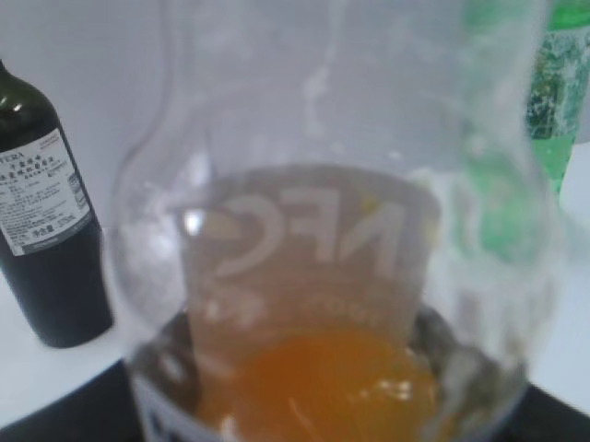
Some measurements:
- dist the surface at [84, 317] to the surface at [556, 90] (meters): 0.319
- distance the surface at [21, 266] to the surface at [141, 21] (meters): 0.200
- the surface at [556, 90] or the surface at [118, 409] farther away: surface at [556, 90]
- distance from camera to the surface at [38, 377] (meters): 0.253
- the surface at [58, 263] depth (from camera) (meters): 0.270
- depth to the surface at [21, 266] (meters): 0.263
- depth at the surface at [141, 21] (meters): 0.349
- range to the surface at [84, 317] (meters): 0.286
